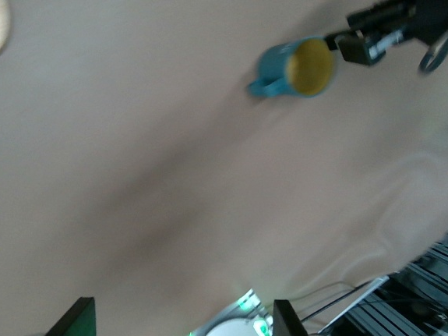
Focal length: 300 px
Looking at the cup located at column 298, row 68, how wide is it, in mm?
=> roughly 73 millimeters
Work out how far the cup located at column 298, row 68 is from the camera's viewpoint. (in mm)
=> Its depth is about 465 millimeters.
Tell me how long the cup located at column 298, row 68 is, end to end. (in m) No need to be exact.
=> Around 0.11 meters, longest side.
